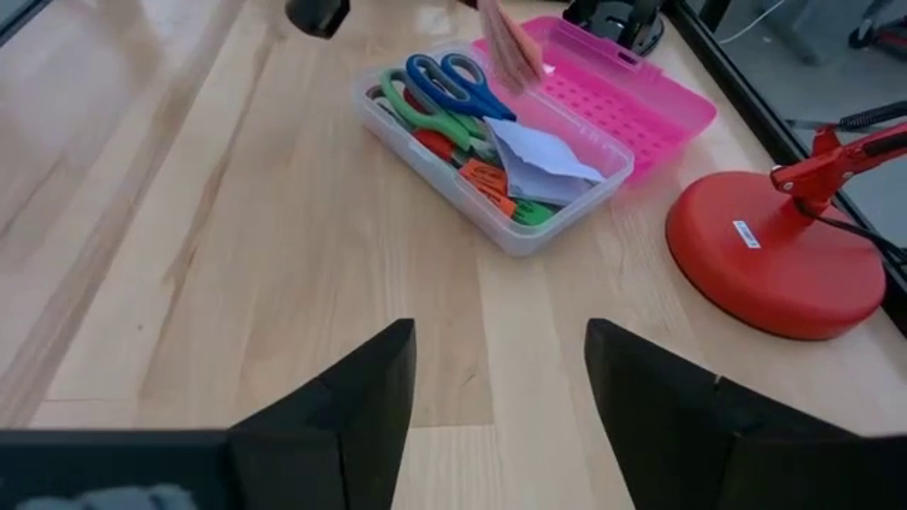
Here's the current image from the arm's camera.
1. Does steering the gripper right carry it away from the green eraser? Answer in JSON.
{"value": false}
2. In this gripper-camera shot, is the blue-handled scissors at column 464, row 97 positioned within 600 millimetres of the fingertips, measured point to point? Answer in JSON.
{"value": true}
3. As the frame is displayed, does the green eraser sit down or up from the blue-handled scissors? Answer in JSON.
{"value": "down"}
